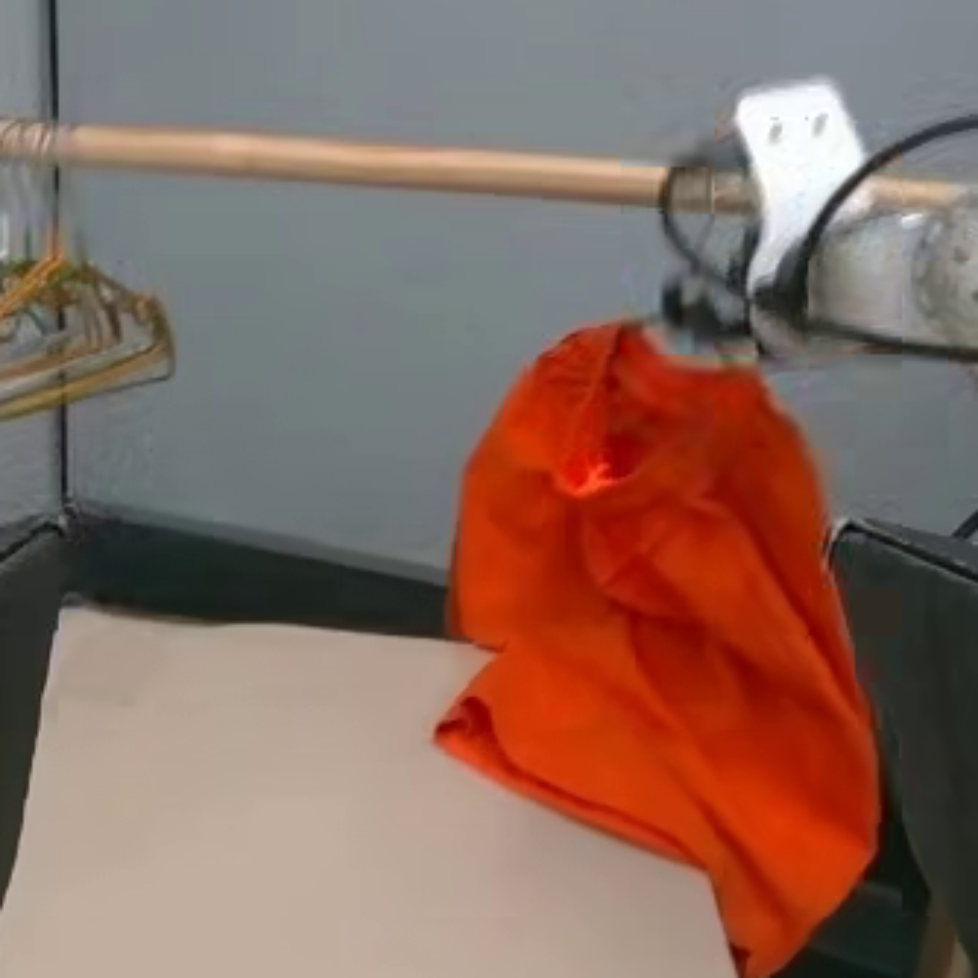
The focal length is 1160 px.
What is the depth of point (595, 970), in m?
0.461
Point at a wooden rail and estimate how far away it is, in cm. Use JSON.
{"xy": [341, 162], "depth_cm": 66.1}
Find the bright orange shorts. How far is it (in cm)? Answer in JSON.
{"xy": [663, 616], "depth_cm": 60.8}
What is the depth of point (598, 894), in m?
0.507
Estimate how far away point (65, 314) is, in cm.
82.8
